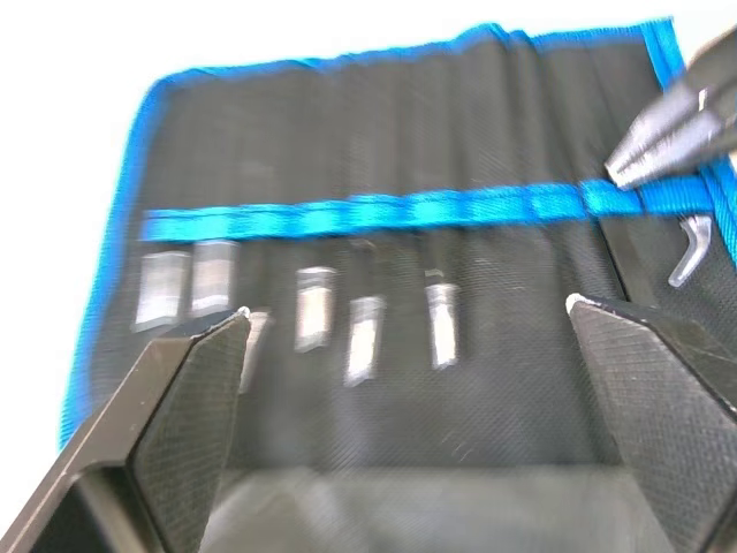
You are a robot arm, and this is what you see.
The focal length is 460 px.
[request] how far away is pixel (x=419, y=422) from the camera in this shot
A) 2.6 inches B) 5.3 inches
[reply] B)
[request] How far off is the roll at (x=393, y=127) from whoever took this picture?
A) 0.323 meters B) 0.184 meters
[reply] B)
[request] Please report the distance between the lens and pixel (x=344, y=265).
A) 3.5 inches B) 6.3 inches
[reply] B)
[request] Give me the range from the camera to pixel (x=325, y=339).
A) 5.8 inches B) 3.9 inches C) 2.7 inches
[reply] A)
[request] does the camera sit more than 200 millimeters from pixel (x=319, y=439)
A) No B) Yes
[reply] A)
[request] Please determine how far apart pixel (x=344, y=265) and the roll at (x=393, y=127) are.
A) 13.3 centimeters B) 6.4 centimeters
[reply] B)
